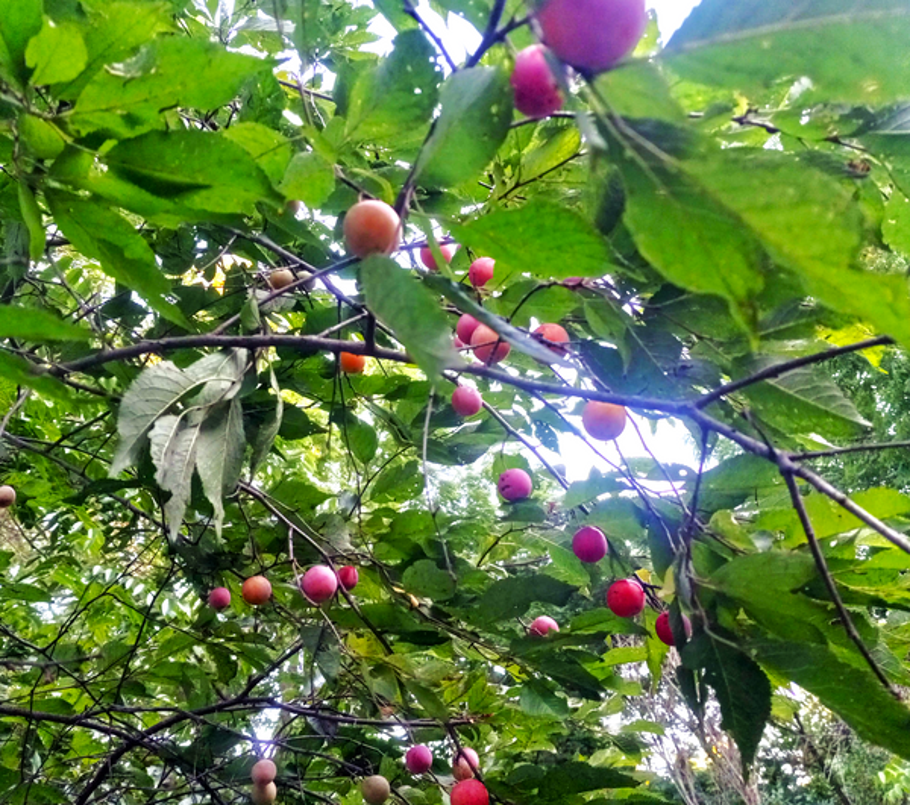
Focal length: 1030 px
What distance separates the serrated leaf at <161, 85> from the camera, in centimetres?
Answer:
37.9 centimetres
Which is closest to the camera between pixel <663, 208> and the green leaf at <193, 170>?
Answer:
pixel <663, 208>
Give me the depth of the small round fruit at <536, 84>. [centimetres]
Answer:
34.9 centimetres
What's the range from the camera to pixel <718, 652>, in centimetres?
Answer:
43.7 centimetres
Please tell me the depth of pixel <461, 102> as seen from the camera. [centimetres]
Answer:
33.3 centimetres
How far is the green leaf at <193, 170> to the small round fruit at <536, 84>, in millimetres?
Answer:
134 millimetres
